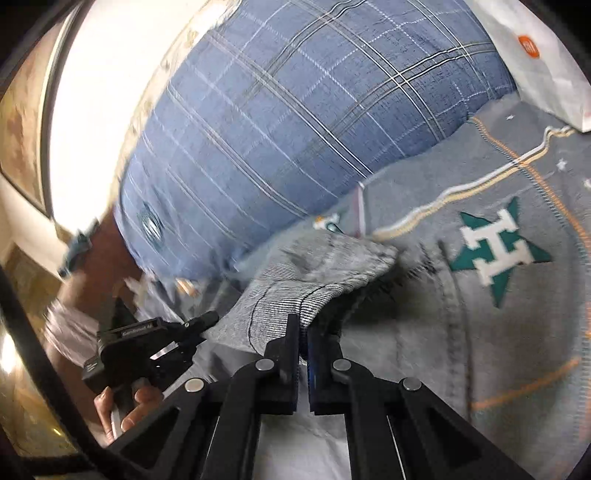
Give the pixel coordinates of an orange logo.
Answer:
(533, 53)

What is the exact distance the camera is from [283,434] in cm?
21.5

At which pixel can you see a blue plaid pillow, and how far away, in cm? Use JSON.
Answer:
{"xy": [281, 122], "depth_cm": 34.1}

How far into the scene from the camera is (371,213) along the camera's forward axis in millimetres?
300

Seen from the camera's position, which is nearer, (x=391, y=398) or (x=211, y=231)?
(x=391, y=398)

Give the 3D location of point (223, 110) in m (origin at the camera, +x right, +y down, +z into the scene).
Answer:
(-0.148, -0.286, 0.349)

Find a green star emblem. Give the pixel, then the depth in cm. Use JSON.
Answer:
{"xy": [495, 251], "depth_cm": 14.6}

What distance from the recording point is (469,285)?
0.16 m

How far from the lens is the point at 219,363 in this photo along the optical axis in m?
0.37

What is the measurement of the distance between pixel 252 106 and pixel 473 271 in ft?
1.34

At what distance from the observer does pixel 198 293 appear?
0.69 metres

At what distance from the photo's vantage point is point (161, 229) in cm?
58.9

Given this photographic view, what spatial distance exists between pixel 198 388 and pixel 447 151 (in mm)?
355

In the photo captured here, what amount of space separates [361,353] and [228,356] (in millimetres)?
258

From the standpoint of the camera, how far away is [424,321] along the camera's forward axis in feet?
0.58

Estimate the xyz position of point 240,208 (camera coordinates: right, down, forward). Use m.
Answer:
(-0.130, -0.112, 0.474)

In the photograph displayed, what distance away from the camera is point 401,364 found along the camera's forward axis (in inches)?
6.84

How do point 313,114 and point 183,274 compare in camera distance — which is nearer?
point 313,114

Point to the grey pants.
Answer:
[318,273]

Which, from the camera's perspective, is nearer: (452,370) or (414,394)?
(414,394)

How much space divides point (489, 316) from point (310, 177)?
357mm
